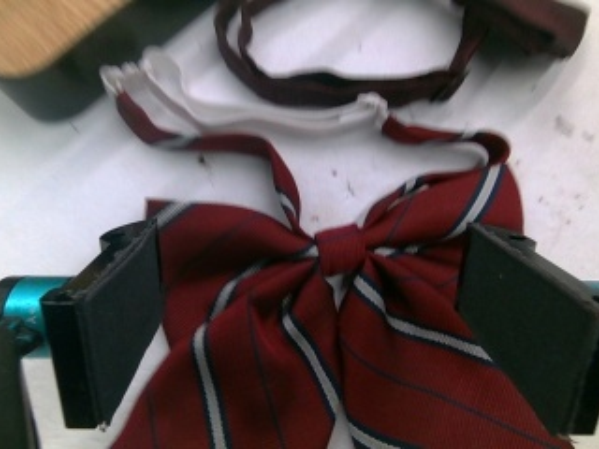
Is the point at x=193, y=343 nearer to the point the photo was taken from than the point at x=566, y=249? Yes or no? Yes
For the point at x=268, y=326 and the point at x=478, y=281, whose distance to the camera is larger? The point at x=268, y=326
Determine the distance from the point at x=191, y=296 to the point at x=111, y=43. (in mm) About 102 mm
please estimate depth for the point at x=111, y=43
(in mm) About 150 mm
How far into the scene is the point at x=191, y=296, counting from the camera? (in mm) About 136 mm
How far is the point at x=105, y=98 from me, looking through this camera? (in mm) About 166 mm
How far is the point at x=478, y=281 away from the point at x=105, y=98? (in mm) About 157 mm
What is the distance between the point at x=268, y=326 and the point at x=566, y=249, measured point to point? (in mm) About 112 mm
